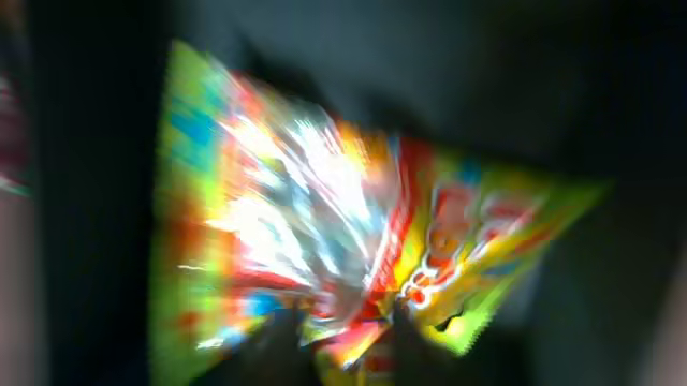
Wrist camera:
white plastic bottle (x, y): no white plastic bottle visible
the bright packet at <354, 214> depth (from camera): 0.149 m
